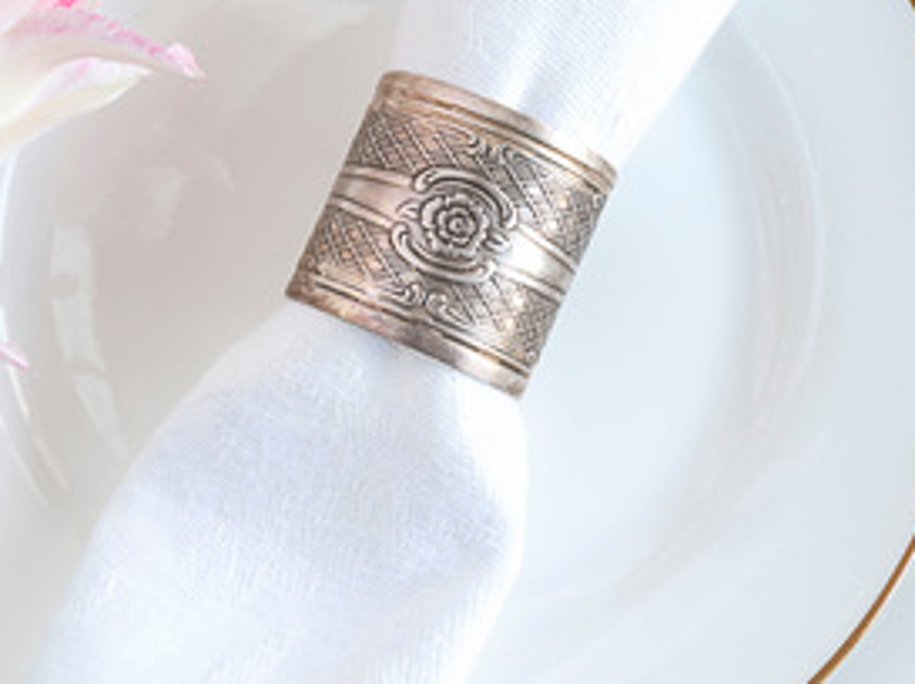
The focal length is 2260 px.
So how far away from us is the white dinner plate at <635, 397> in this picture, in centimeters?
40.9 cm.
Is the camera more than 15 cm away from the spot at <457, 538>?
Yes.
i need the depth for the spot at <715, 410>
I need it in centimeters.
40.8 cm.
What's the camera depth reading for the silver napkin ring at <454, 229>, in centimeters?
36.0 cm.
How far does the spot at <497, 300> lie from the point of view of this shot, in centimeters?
36.1 cm.
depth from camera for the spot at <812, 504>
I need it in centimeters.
39.9 cm.
